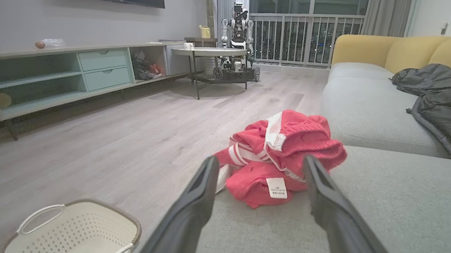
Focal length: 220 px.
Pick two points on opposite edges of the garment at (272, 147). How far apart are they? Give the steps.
Actual span ≈ 13.0 cm
Opposite edges: (255, 122), (300, 190)
Span in the image = √((300 − 255)² + (190 − 122)²) = 82 px
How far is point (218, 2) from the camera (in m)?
3.438
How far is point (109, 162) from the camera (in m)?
1.085
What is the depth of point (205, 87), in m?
2.606
